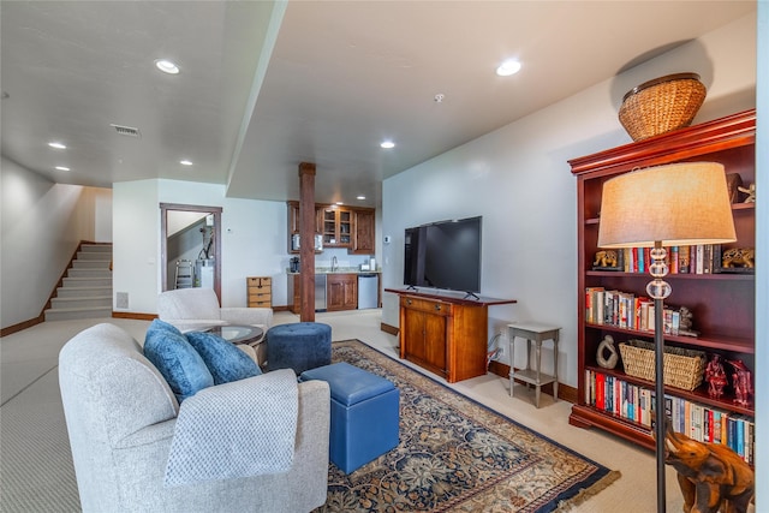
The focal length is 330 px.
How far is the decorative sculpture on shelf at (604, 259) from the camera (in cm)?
225.2
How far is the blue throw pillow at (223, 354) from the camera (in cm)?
154.9
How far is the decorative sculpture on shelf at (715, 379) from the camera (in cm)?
177.5
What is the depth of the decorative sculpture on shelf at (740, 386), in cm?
168.1
